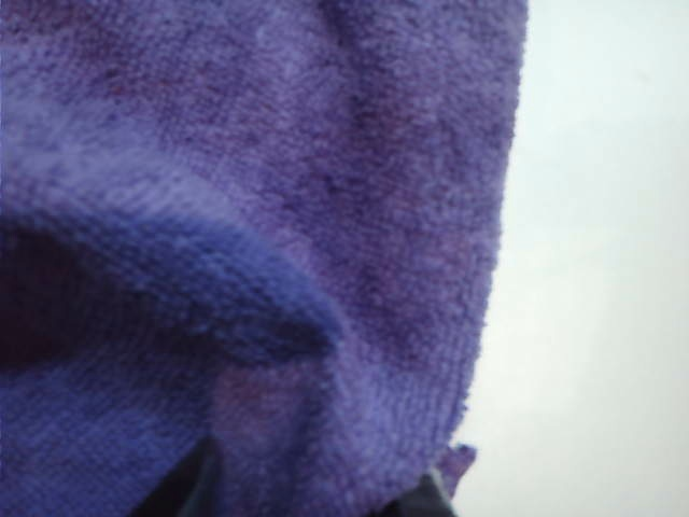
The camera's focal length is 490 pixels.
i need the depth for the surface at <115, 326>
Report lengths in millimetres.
It's 90 mm away.
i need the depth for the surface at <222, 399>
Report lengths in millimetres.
It's 90 mm away.
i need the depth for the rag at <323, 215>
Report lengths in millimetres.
It's 106 mm away.
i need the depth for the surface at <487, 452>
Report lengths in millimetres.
It's 115 mm away.
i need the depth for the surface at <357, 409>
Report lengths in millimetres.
It's 82 mm away.
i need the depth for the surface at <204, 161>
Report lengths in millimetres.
It's 109 mm away.
